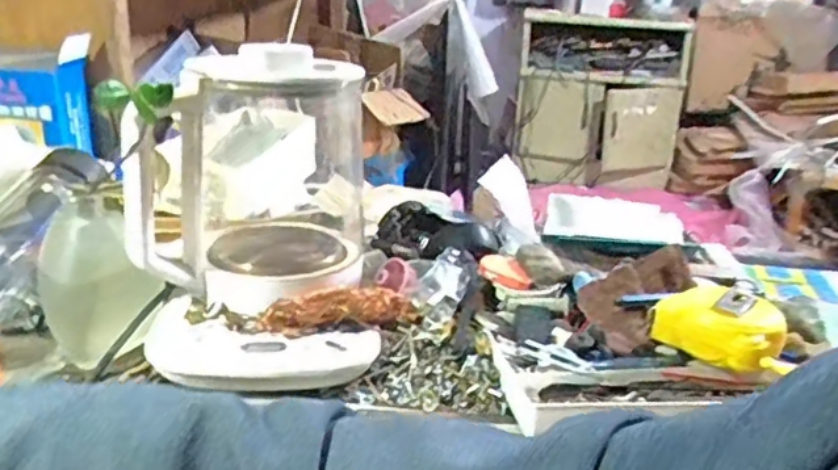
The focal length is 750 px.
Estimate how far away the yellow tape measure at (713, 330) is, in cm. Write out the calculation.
Edges: (649, 331), (794, 367)
Real size ≈ 11.0 cm
Apparent size = √((794 - 649)² + (367 - 331)²) = 149 px
Depth = focal length · real size / apparent size = 750 · 11.0 / 149 = 55.4 cm
